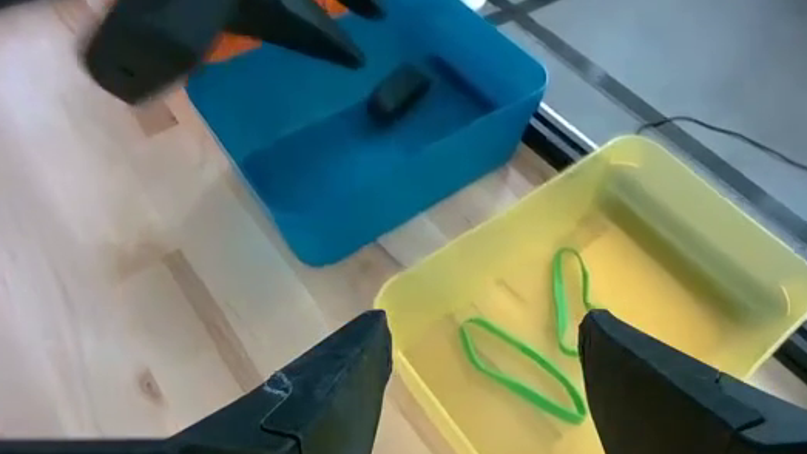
Is the Euclidean distance from the gripper fingertips to the blue basket at (343,175) at most 5 inches?
(a) Yes (b) No
-> b
Which way across the photo must the yellow basket at (705,283) be dragged so that it reaches the blue basket at (343,175)? Choose right or left.
(a) left (b) right
-> a
On screen, relative to the yellow basket at (705,283), is the blue basket at (343,175) up or down?
(a) down (b) up
-> b
